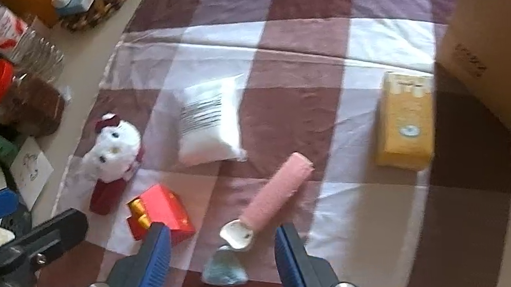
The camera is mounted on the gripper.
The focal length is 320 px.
From the viewpoint of this photo, the white packet is 311 mm away.
The width across the white packet works out to 62 mm.
